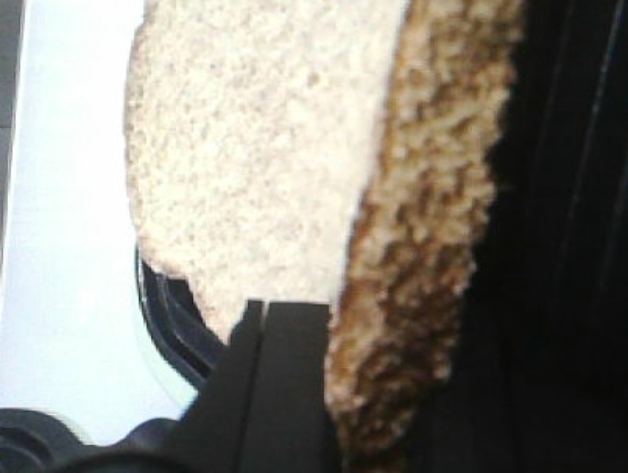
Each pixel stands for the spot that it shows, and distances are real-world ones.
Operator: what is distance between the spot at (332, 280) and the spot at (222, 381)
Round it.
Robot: 4 cm
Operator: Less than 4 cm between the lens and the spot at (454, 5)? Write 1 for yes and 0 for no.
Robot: 0
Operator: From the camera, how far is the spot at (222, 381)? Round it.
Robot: 10 cm
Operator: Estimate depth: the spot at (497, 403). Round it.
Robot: 9 cm
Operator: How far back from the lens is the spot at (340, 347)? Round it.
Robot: 9 cm
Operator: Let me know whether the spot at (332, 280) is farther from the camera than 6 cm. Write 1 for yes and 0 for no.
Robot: 1
